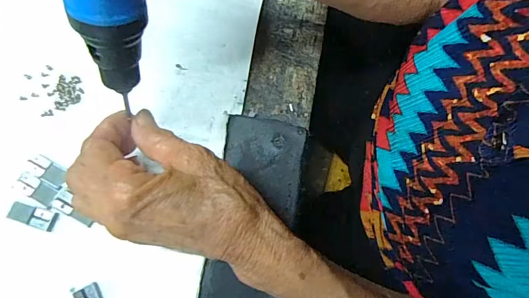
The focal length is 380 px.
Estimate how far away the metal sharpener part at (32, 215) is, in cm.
24.0
